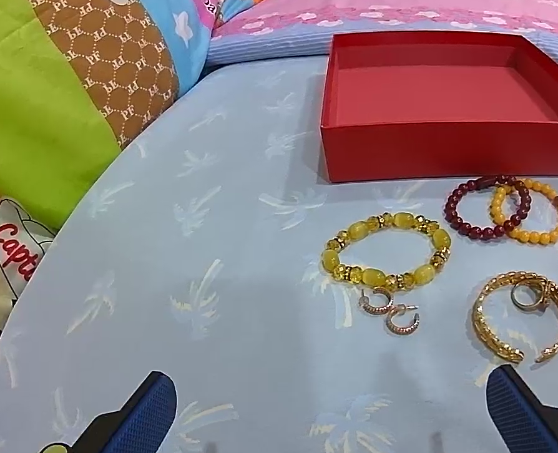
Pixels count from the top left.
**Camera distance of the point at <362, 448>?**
Around 5.9in.

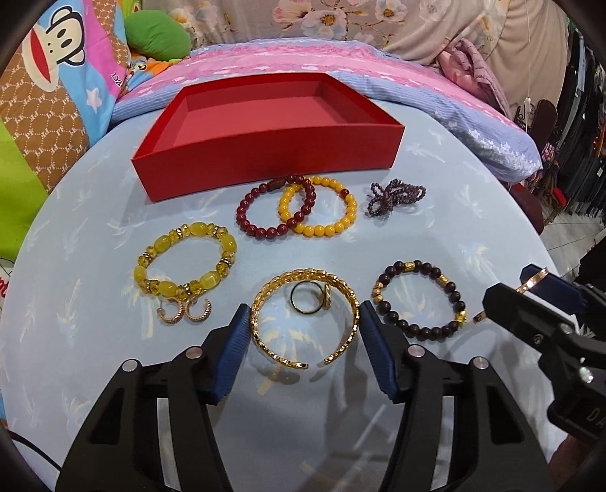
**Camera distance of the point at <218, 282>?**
Around 5.5in.

